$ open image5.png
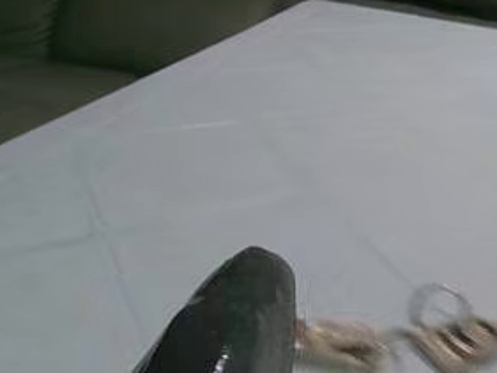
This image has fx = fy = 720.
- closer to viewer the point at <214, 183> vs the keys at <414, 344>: The keys at <414, 344>.
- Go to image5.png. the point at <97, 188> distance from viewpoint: 33 centimetres.
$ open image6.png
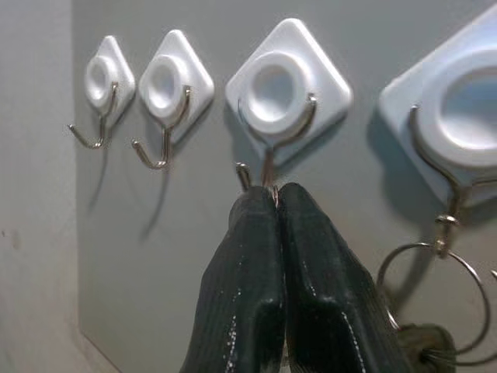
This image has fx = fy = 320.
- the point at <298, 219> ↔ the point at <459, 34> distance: 7 centimetres.
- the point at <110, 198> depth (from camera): 22 centimetres.
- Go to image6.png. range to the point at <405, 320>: 10 centimetres.
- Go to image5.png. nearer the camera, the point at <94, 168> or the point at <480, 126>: The point at <94, 168>.
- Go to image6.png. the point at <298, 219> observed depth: 7 centimetres.
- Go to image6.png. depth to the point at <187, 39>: 15 centimetres.
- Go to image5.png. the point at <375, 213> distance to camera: 32 centimetres.
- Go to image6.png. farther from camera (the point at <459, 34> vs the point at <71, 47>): The point at <71, 47>.
